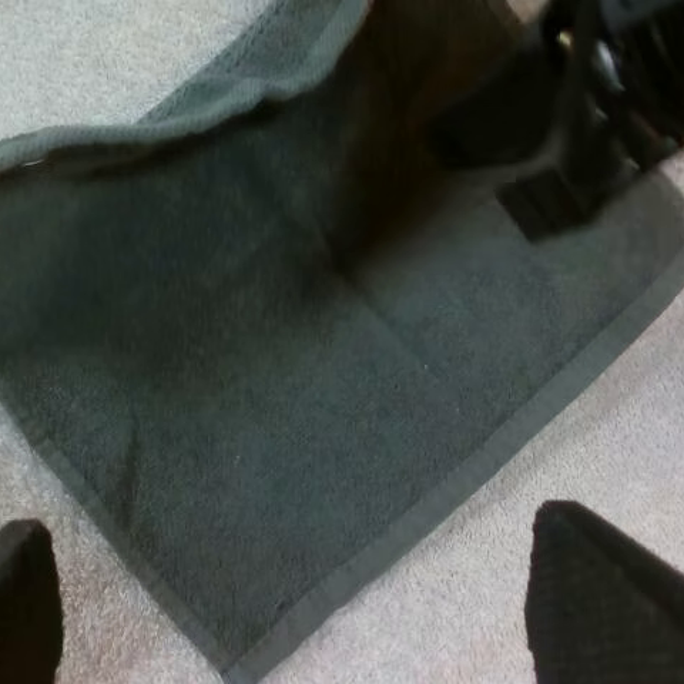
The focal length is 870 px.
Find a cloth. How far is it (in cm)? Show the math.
Position in the image: (268, 362)
Edges: (40, 451), (512, 39)
Size in pixels = √((512 - 40)² + (451 - 39)²) = 627 px
Real size ≈ 28.8 cm
Depth = focal length × real size / size in pixels = 870 × 28.8 / 627 = 40.0 cm
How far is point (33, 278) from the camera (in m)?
0.366
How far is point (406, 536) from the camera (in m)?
0.362
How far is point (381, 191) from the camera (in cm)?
39.1
